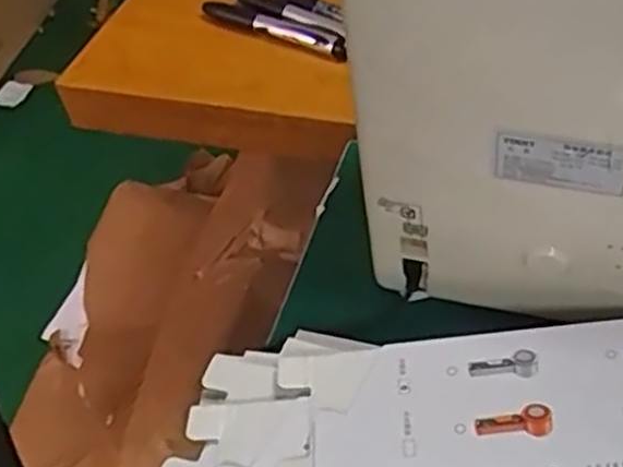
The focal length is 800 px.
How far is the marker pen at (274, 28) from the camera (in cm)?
60.0
